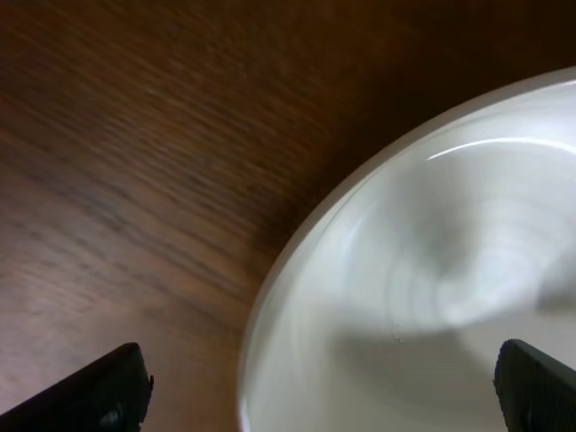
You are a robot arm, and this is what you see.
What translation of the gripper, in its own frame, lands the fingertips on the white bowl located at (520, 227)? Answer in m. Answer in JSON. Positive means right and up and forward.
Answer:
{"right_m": 0.053, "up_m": 0.024, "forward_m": 0.026}
